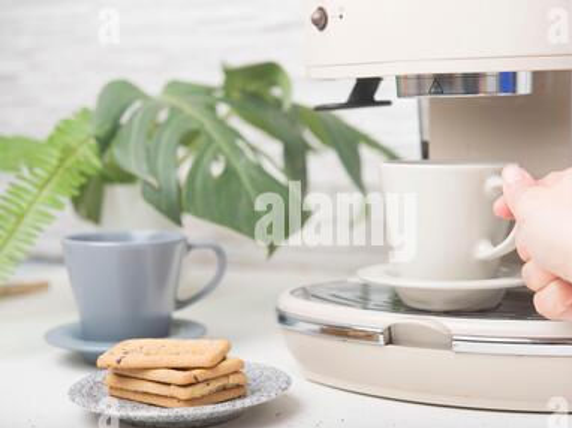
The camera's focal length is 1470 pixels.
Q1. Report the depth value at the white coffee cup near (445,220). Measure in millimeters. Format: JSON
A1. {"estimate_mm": 1015}

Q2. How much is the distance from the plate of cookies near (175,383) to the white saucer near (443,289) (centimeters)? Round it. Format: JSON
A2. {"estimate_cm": 19}

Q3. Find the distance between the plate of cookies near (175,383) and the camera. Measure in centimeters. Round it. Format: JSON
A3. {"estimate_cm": 97}

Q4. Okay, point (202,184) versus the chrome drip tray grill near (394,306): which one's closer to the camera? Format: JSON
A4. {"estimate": "chrome drip tray grill near (394,306)"}

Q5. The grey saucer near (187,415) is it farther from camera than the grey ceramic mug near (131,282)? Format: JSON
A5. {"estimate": false}

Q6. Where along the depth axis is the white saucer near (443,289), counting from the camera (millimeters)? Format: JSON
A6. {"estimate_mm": 1010}

